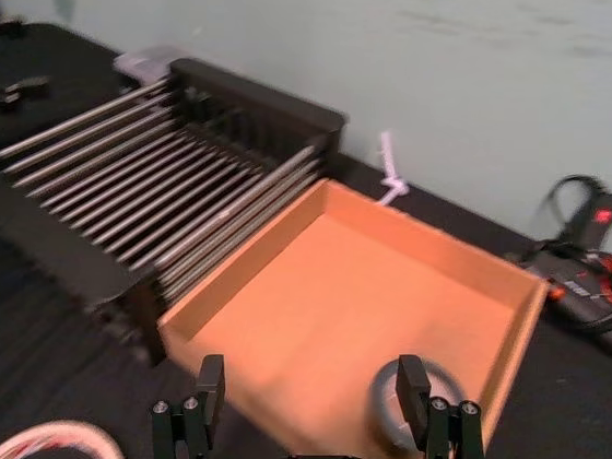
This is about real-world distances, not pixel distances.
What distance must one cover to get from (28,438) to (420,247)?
310mm

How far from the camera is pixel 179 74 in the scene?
1.461ft

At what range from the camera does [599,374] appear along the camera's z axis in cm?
30.9

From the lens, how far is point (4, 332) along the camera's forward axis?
310 millimetres

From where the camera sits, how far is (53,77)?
61.3cm

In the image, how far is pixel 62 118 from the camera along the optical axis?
1.743ft

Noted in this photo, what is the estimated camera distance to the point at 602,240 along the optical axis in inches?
13.08

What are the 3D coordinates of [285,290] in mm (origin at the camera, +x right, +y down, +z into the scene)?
(-17, 50, 350)

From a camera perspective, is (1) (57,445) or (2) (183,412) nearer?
(2) (183,412)

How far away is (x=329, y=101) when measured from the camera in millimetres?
483

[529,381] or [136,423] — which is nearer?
[136,423]

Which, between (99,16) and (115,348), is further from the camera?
(99,16)

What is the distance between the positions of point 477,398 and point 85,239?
0.910 feet

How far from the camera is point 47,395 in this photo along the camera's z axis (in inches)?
10.90

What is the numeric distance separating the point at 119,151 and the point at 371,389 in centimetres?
33.7

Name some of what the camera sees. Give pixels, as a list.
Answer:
- silver tape [438,384]

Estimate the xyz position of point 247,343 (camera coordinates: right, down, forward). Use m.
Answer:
(-0.043, 0.084, 0.311)

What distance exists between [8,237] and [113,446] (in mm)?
145
